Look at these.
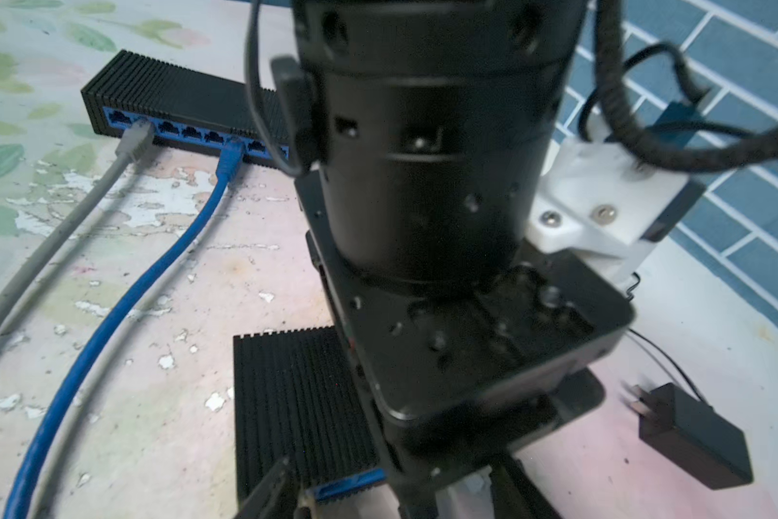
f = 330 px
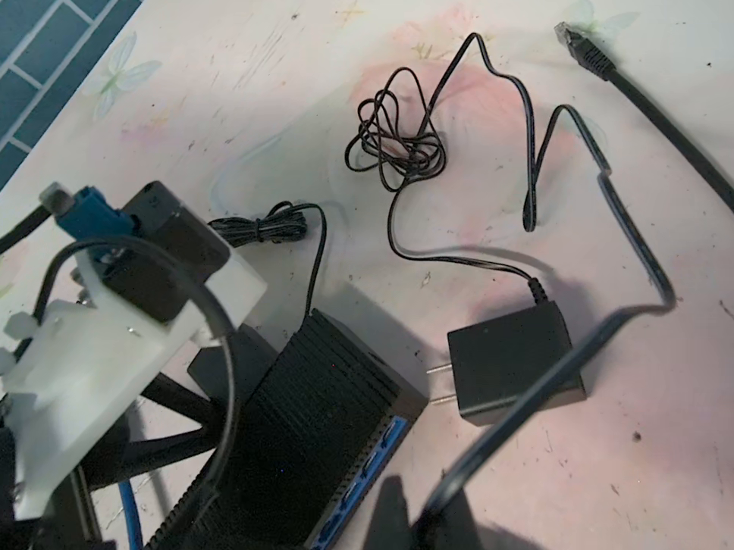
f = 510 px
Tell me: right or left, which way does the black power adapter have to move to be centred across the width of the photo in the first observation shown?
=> Left.
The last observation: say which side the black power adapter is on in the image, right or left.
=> Right.
